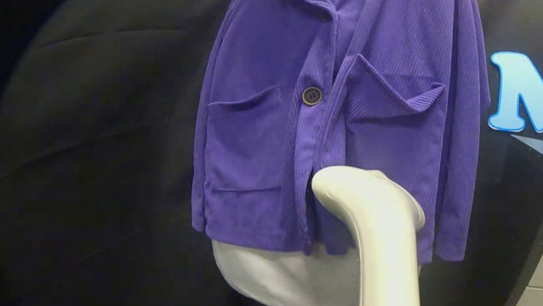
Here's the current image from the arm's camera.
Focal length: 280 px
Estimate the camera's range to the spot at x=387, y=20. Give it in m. 0.259 meters
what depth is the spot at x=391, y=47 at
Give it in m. 0.257 meters
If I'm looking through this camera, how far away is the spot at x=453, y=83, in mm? 238 millimeters
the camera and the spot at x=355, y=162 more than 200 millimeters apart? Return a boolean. True
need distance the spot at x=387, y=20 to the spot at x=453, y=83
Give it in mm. 109 millimeters
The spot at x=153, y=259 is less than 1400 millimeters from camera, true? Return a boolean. True
